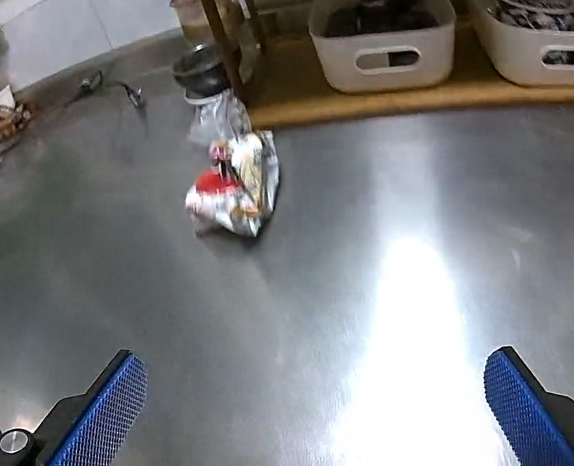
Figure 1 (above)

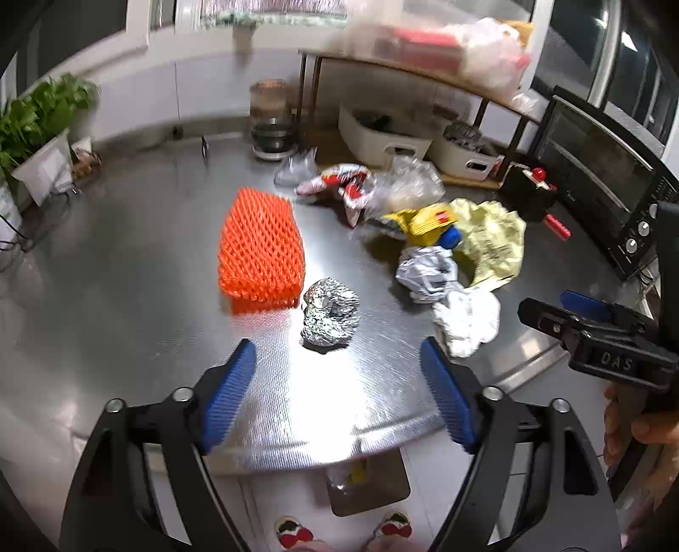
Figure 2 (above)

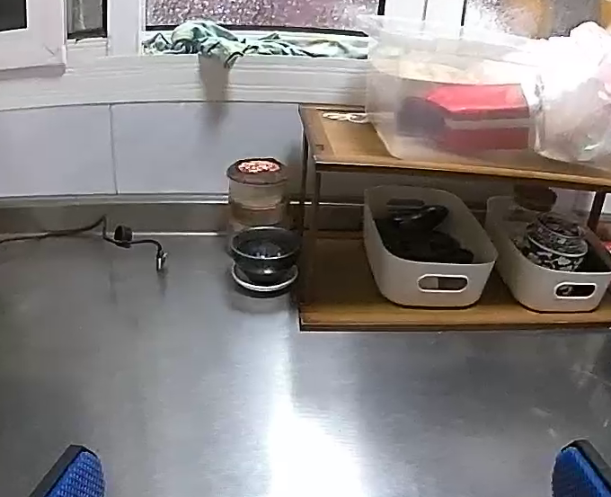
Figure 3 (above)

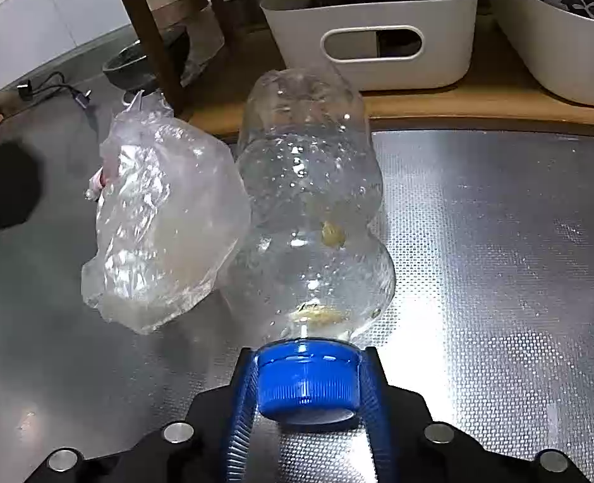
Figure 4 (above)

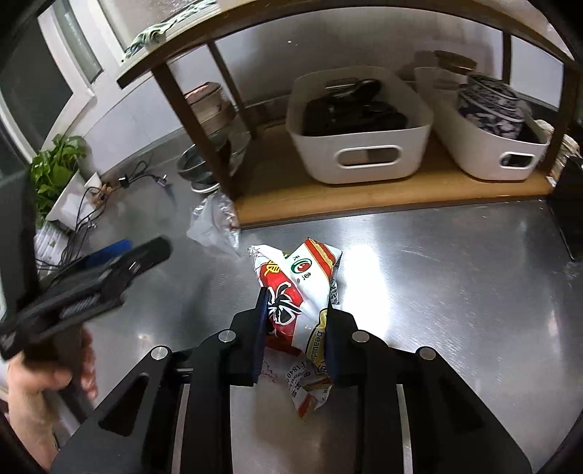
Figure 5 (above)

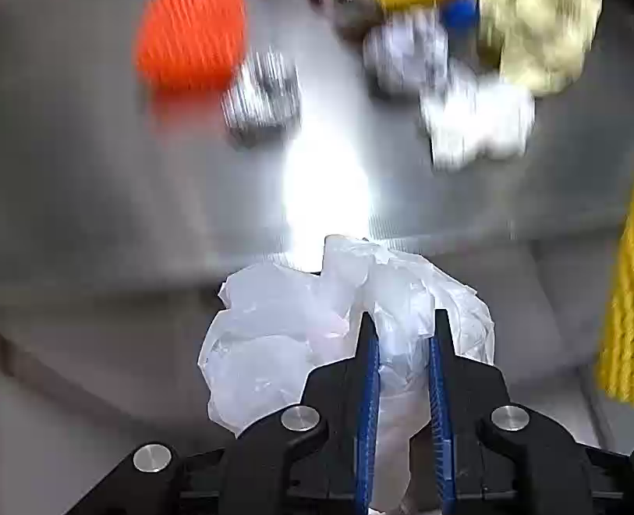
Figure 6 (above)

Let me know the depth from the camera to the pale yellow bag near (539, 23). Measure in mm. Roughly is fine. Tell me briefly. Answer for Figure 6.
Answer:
Depth: 301 mm.
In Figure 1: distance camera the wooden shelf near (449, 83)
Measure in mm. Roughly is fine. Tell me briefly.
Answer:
The depth is 373 mm.
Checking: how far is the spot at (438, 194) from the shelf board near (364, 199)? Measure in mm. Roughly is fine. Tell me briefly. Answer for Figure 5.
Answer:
Around 78 mm.
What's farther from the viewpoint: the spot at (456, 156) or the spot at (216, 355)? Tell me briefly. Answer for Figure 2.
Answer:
The spot at (456, 156), by depth.
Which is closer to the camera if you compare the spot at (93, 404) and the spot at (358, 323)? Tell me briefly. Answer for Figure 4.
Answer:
The spot at (358, 323) is closer.
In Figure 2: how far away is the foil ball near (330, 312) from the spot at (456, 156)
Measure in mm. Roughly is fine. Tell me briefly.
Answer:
~401 mm
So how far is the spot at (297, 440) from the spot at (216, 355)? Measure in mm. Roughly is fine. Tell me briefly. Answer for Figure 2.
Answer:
Approximately 94 mm.
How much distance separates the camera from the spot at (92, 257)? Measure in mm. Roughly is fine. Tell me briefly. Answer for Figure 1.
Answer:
The spot at (92, 257) sits about 354 mm away.
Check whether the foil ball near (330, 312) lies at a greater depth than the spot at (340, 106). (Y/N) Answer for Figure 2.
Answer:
N
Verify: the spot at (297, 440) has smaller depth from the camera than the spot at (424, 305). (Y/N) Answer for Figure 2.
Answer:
Y
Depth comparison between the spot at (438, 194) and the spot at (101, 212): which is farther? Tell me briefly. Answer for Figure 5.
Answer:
My answer is the spot at (101, 212).
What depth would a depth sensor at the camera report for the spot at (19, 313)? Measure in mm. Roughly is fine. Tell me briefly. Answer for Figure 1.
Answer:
Roughly 337 mm.
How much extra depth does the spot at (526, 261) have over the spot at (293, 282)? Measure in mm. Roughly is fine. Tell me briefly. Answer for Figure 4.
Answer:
Looks like 32 mm.
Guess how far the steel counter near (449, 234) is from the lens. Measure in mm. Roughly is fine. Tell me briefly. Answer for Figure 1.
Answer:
I'd estimate 270 mm.
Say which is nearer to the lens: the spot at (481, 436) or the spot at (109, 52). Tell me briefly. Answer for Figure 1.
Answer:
Pretty sure it's the spot at (481, 436).
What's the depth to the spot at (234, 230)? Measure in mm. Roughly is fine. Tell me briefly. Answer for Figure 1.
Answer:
I'd say 306 mm.
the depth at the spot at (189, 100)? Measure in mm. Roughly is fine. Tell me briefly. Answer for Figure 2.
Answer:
Somewhere near 390 mm.
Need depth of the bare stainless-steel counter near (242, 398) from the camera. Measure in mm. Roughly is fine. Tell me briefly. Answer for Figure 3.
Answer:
Roughly 501 mm.
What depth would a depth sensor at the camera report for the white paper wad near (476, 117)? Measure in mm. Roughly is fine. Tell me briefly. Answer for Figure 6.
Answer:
Around 290 mm.
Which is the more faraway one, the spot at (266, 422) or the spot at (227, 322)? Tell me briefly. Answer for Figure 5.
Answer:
The spot at (227, 322) sits farther back.
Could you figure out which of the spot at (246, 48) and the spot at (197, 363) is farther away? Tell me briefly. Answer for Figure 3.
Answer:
The more distant is the spot at (246, 48).
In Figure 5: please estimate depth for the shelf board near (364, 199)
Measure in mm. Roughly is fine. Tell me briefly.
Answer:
I'd say 204 mm.
